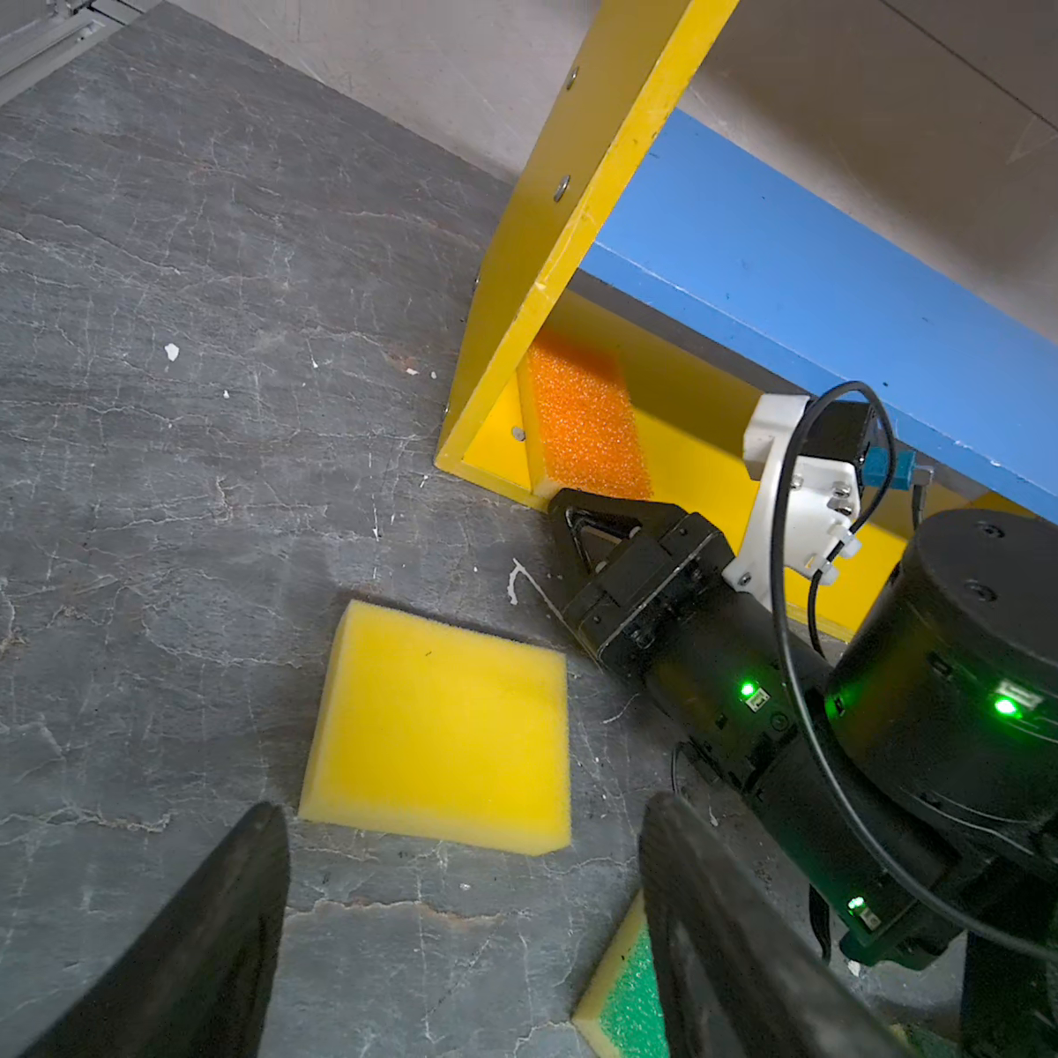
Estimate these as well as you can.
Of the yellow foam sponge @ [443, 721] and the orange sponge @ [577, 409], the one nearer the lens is the yellow foam sponge.
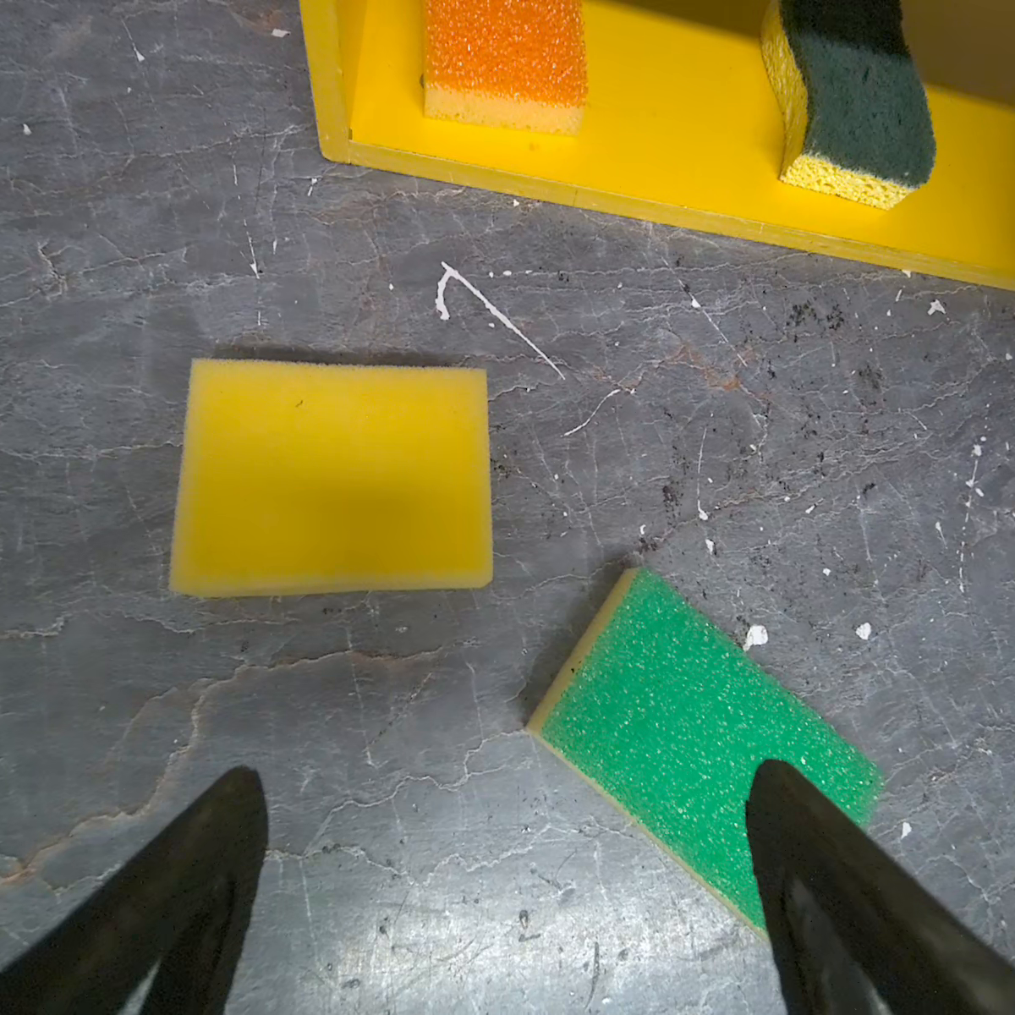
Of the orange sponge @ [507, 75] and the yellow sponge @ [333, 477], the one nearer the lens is the yellow sponge.
